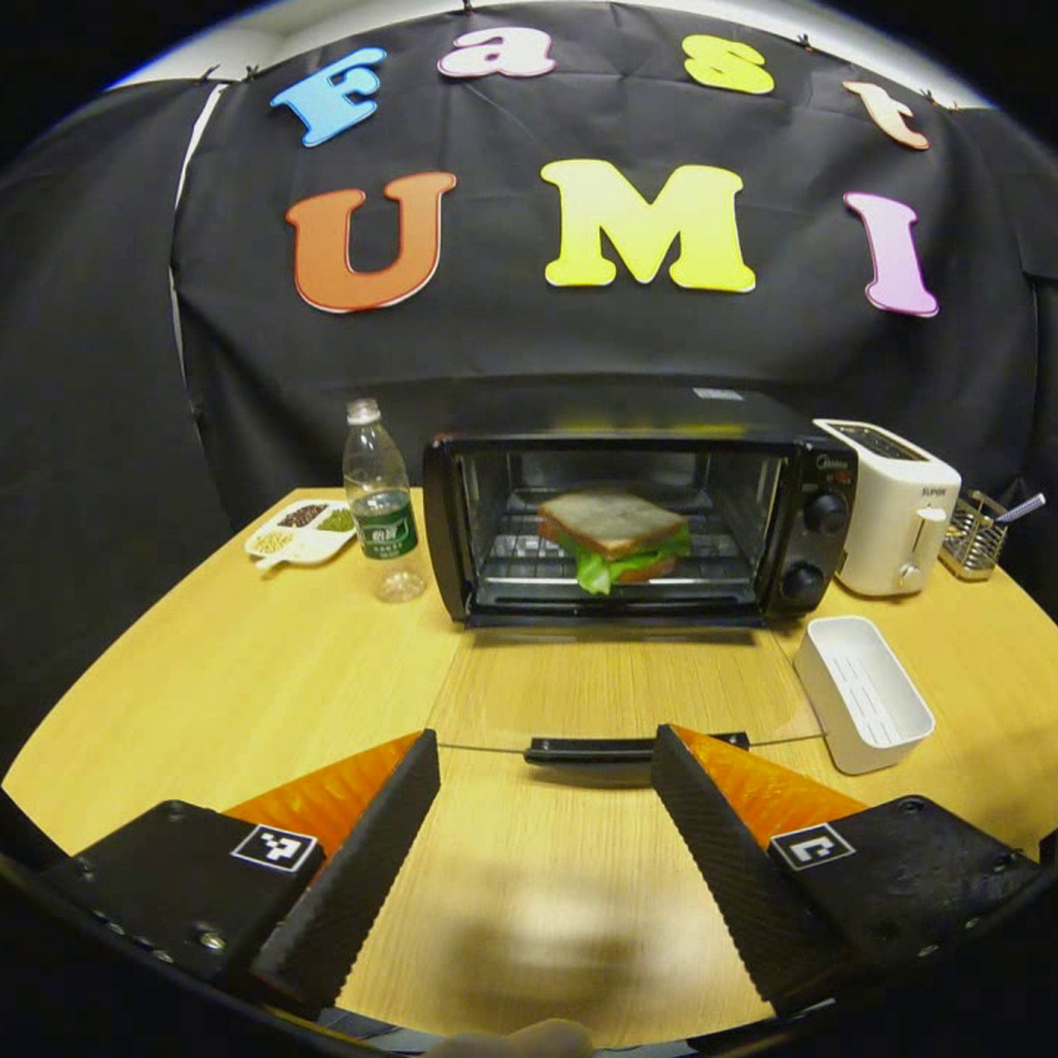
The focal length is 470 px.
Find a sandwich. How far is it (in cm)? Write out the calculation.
Pixel: (619, 534)
Endpoints: (553, 542), (688, 542)
Apparent size = 688 − 553 = 135 px
Real size ≈ 11.5 cm
Distance from the camera = focal length × real size / apparent size = 470 × 11.5 / 135 = 40.0 cm
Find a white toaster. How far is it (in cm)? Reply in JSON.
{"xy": [905, 479], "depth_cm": 33.5}
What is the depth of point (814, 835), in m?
0.06
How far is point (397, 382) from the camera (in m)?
0.69
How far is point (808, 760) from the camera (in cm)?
25.2
